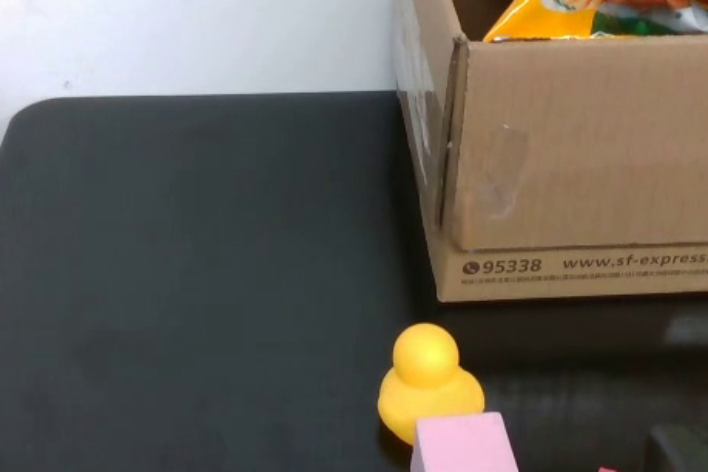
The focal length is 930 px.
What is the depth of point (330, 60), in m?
0.625
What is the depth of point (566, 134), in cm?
40.8
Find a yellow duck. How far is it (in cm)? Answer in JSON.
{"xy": [424, 386], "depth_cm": 40.2}
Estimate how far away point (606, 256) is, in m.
0.462
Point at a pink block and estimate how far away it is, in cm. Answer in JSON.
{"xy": [463, 468], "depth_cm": 36.0}
